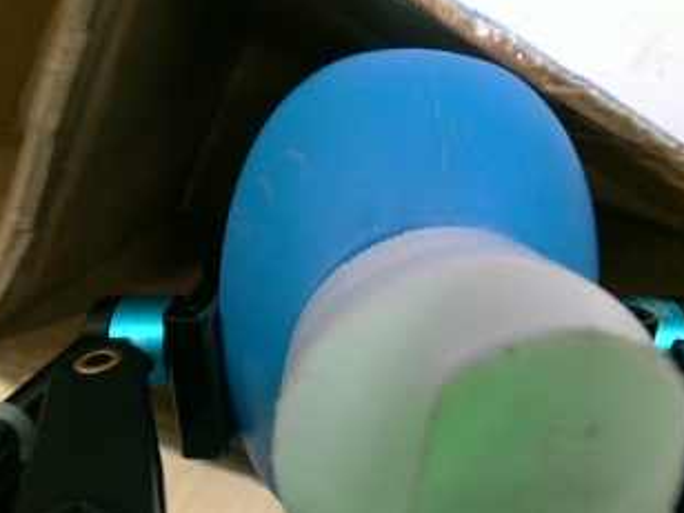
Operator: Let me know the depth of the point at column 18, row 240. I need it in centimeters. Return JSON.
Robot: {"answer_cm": 8.7}
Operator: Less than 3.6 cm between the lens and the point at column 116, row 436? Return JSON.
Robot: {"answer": false}
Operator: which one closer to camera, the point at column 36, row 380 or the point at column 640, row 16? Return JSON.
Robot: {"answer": "point at column 36, row 380"}
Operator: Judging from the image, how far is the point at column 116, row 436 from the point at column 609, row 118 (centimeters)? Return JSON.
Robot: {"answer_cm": 9.4}
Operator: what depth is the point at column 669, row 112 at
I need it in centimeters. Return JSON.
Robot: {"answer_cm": 24.3}
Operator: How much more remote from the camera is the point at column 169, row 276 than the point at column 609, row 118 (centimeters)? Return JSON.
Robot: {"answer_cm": 9.0}
